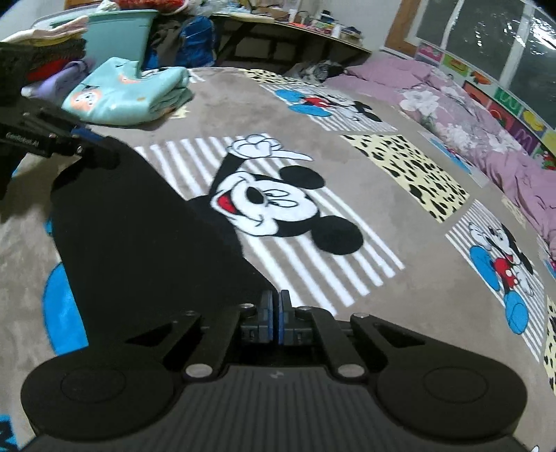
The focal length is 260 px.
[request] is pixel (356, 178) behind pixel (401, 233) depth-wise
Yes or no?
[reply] Yes
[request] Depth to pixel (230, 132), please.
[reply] That's 380mm.
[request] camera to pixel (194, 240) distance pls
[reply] Close to 169mm.
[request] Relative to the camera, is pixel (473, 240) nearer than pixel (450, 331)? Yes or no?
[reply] No
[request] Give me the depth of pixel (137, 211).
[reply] Maybe 175mm.
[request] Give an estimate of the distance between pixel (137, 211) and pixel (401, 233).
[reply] Around 302mm.
